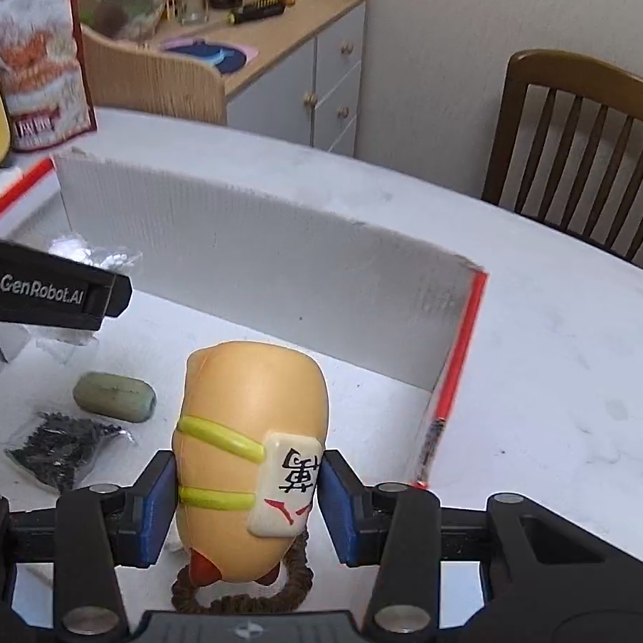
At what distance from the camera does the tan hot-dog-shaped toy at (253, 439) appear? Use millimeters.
Its depth is about 129 mm.
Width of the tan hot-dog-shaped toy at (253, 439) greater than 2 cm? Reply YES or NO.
YES
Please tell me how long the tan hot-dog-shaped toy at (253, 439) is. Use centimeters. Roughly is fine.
Maybe 6 cm.
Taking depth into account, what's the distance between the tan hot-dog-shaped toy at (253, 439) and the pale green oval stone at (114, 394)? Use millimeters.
Approximately 198 mm.
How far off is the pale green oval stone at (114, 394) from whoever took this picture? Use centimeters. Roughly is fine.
Maybe 31 cm.
